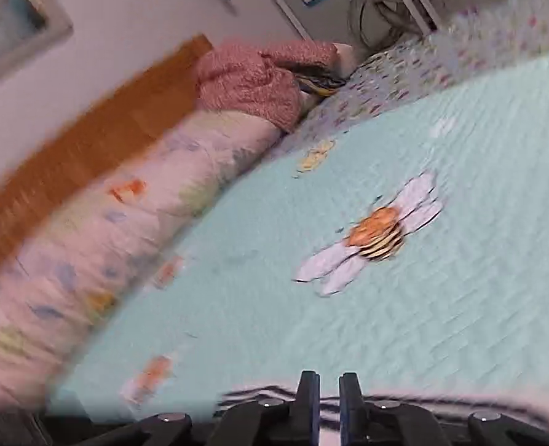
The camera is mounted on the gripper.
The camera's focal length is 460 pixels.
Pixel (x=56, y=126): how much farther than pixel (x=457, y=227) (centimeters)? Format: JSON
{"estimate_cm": 127.4}
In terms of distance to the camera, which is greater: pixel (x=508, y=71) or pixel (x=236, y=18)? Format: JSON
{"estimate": "pixel (x=236, y=18)"}
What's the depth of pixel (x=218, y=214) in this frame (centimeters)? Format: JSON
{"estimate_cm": 101.4}
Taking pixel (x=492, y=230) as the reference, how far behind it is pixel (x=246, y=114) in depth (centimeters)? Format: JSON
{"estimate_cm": 99.5}
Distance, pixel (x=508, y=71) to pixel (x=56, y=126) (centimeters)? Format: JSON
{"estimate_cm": 159.6}
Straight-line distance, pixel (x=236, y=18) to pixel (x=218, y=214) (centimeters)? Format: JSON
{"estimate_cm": 167.0}
